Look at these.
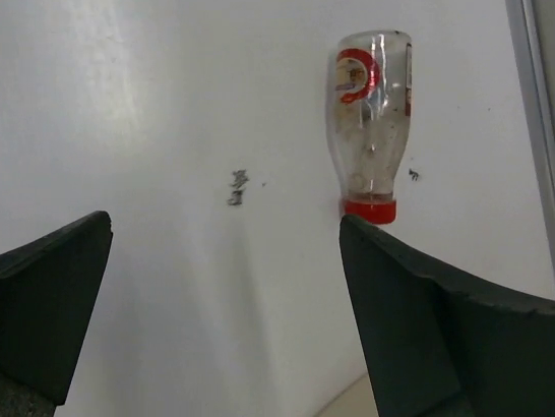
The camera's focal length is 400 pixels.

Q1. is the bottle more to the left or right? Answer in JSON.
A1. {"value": "right"}

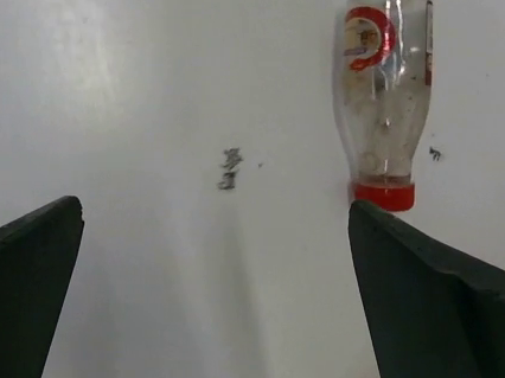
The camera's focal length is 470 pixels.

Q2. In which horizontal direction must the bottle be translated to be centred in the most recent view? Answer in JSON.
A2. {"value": "left"}

